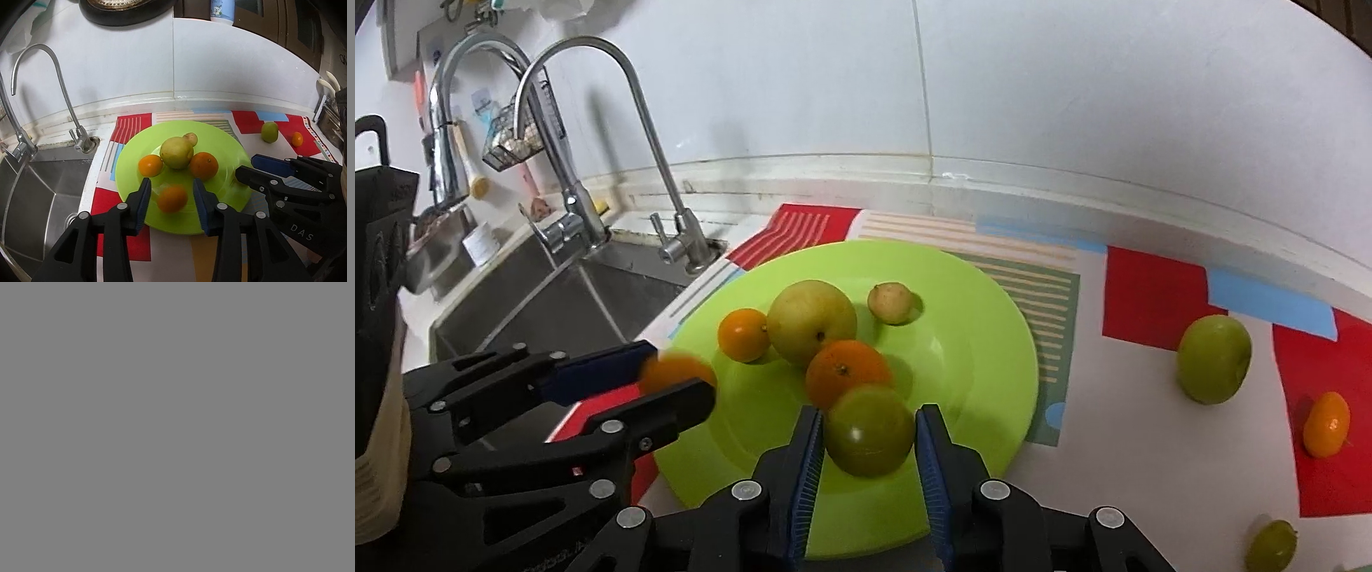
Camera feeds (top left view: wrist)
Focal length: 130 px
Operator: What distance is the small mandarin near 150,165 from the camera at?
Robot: 18.4 cm.
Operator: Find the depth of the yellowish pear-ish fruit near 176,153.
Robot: 18.6 cm.
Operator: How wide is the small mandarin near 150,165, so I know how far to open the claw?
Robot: 3.6 cm.
